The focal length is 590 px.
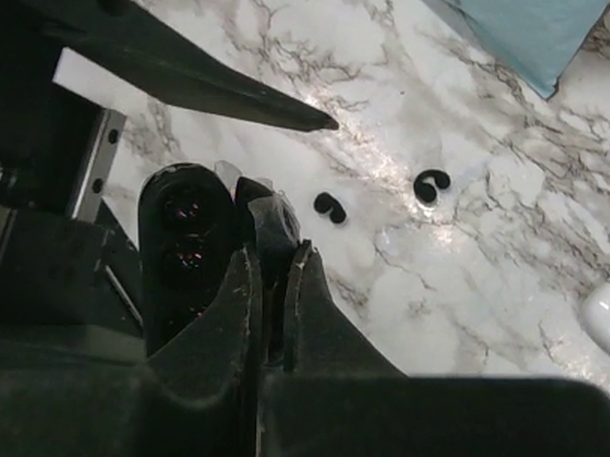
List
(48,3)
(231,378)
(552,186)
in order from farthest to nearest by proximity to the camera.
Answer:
1. (552,186)
2. (48,3)
3. (231,378)

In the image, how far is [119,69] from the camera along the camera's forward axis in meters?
0.192

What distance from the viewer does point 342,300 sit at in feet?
1.435

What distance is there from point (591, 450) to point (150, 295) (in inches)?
5.24

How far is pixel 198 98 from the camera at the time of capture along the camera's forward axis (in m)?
0.201

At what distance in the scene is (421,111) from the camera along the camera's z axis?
44.8 cm

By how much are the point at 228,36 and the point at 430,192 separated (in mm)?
221

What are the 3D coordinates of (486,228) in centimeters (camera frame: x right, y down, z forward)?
(13.0, 0.0, 42.3)

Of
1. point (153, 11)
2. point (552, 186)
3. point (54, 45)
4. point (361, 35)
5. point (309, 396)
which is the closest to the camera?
point (309, 396)

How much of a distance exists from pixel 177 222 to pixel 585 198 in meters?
0.349

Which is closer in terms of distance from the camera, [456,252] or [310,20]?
[456,252]

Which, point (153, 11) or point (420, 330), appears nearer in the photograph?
point (420, 330)

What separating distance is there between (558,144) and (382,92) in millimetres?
136

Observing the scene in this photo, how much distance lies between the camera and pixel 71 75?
1.726 feet

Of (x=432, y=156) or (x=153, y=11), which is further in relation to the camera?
(x=153, y=11)

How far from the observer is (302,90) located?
472 mm

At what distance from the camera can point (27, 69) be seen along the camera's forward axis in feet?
0.583

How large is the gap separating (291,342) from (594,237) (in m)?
0.375

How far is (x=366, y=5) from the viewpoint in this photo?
18.61 inches

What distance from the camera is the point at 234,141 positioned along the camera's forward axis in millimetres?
478

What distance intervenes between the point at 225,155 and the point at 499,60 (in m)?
0.228

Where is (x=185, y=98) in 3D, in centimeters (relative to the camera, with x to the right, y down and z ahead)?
(-4.3, -4.6, 20.6)

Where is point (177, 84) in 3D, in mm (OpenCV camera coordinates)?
(-42, -47, 191)
